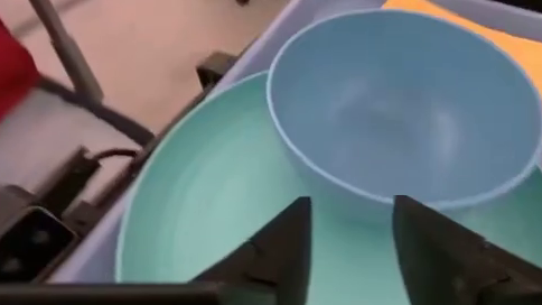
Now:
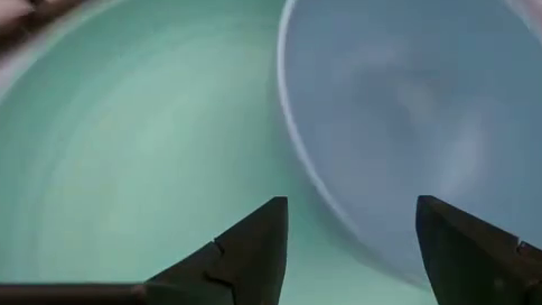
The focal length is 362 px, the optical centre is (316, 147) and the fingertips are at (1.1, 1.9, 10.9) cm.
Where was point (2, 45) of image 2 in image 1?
[124, 187]
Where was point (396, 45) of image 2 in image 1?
[364, 80]
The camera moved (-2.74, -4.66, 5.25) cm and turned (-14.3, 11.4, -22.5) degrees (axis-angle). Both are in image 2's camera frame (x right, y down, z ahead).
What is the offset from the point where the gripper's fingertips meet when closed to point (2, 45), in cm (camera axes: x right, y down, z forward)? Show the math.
Match in image 1: (124, 187)
Lens distortion: small
Corrected for the turn = (124, 187) rotated by (14.3, -11.4, 22.5) degrees = (31, -9)
Shift in y = -9 − 45 = -54 px
Pixels from centre = -9 − 147 = -156 px
Depth = (focal length × move down − pixels from centre × move ahead) ÷ shift = (362 × (-4.66) − (-156) × 5.25) ÷ (-54) = (-1686.92 − (-819)) ÷ (-54) = -867.92 ÷ (-54) = 16.1 cm
Right of the camera = (x − centre x) × depth ÷ focal length = (2 − 316) × 16.1 ÷ 362 = -14.0 cm
Down from the camera = (y − centre y) × depth ÷ focal length = (45 − 147) × 16.1 ÷ 362 = -4.5 cm
Offset = (right, down, depth) − fingertips = (-14.0, -4.5, 16.1) − (1.1, 1.9, 10.9) = (-15.1, -6.4, 5.2) cm
Is that point where the fingertips would close? no
